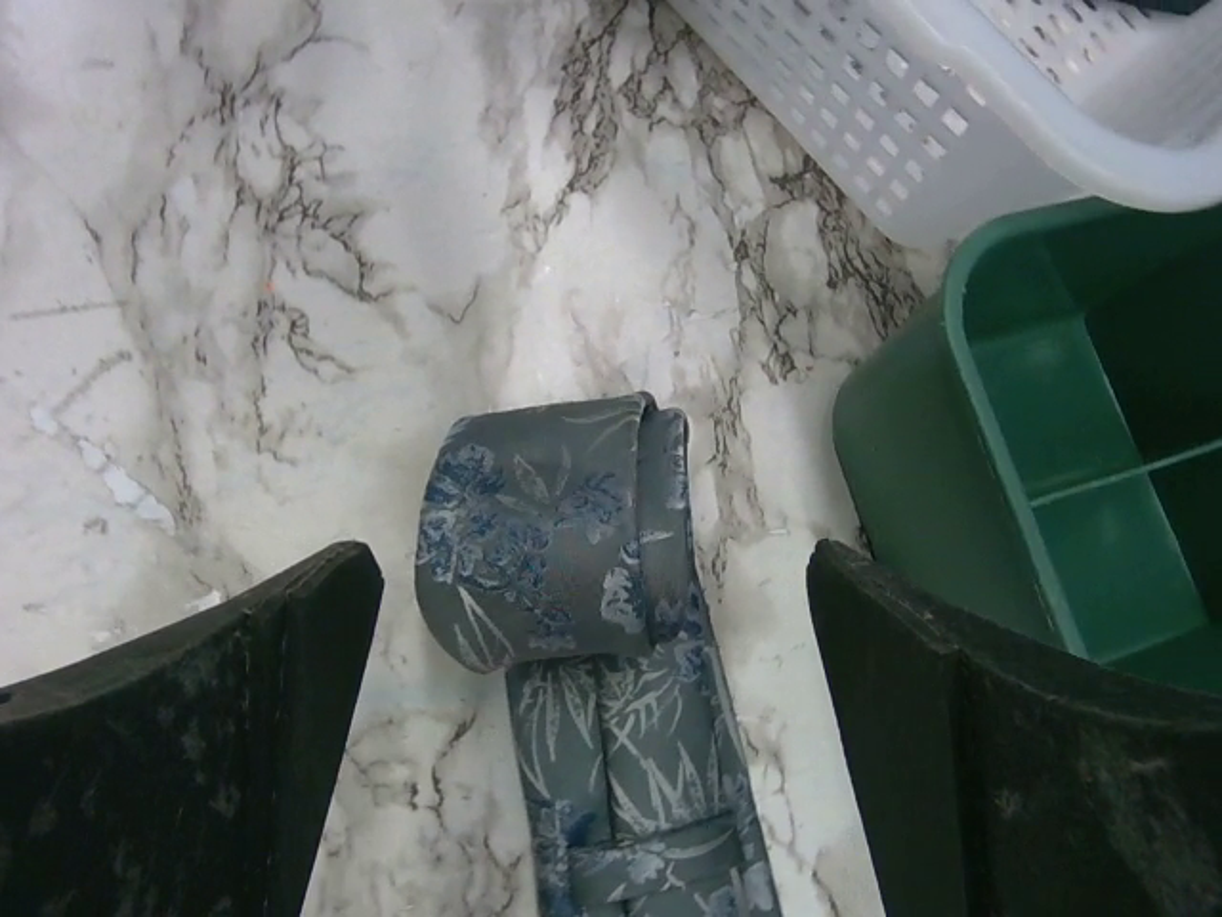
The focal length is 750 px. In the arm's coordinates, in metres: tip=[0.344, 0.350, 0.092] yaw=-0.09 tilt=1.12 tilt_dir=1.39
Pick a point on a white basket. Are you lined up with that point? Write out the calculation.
White basket: pixel (951, 113)
Going straight down, the gripper lands at: (583, 565)
Offset right in the picture ≈ 0.090 m
Offset up in the picture ≈ 0.109 m
Picture right, in the arm's axes = (cos(yaw), sin(yaw)) = (cos(-0.09), sin(-0.09)) = (0.996, -0.090)
Picture up, in the arm's axes = (-sin(yaw), cos(yaw)) = (0.090, 0.996)
Move = offset right · picture right + offset up · picture up = 0.090 · (0.996, -0.090) + 0.109 · (0.090, 0.996) = (0.099, 0.100) m
New position = tip + move = (0.344, 0.350) + (0.099, 0.100) = (0.443, 0.450) m
Length of the move = √(0.099² + 0.100²) = 0.141 m
Lined up (within 0.02 m)? 0.141 ≥ 0.02, so no
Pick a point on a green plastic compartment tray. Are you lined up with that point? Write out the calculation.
Green plastic compartment tray: pixel (1028, 440)
Going straight down, the gripper lands at: (583, 565)
Offset right in the picture ≈ 0.160 m
Offset up in the picture ≈ 0.050 m
Picture right, in the arm's axes = (cos(yaw), sin(yaw)) = (cos(-0.09), sin(-0.09)) = (0.996, -0.090)
Picture up, in the arm's axes = (-sin(yaw), cos(yaw)) = (0.090, 0.996)
Move = offset right · picture right + offset up · picture up = 0.160 · (0.996, -0.090) + 0.050 · (0.090, 0.996) = (0.164, 0.035) m
New position = tip + move = (0.344, 0.350) + (0.164, 0.035) = (0.508, 0.385) m
Length of the move = √(0.164² + 0.035²) = 0.168 m
Lined up (within 0.02 m)? 0.168 ≥ 0.02, so no
